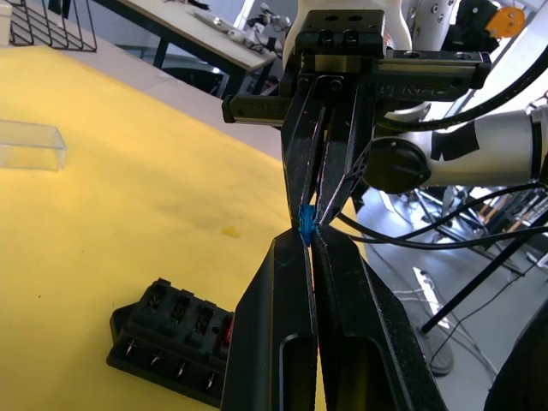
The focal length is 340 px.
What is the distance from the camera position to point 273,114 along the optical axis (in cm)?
17.1

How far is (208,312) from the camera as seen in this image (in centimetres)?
19.8

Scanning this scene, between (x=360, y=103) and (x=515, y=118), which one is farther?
(x=515, y=118)

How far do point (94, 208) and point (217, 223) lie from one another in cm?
10.6

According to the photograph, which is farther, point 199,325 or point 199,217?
point 199,217

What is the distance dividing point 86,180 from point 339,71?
0.24 m

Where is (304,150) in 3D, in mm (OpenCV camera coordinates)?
(11, -18, 118)

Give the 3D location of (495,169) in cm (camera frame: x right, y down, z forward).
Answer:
(19.7, -2.9, 29.8)

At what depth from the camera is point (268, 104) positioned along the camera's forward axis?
169mm

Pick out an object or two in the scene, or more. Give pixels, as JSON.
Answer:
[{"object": "clear cover", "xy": [32, 145]}]

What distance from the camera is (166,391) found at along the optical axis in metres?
0.18

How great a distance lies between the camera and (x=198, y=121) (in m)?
0.51

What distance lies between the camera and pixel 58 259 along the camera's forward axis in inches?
8.39

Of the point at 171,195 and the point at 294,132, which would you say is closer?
the point at 294,132

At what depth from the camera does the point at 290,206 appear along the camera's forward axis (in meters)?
0.10

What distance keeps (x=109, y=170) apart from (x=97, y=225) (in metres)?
0.08

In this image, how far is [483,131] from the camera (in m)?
0.30

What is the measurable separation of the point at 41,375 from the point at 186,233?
5.77 inches
